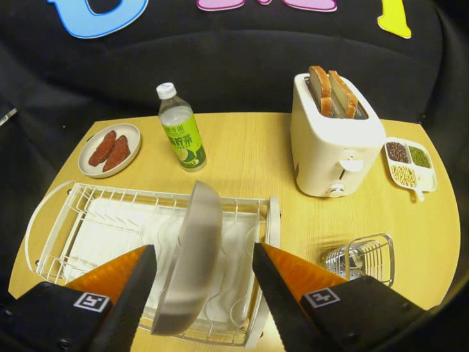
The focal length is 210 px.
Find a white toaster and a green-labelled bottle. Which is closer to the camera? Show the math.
White toaster: at (334, 142), depth ≈ 23.2 cm
Green-labelled bottle: at (181, 129), depth ≈ 34.9 cm
Comparison: 23.2 < 34.9
Closer to the camera: white toaster
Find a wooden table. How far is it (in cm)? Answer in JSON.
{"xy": [250, 151], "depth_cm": 45.5}
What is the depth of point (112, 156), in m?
0.508
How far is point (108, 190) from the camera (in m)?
0.353
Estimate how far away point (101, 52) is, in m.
0.470
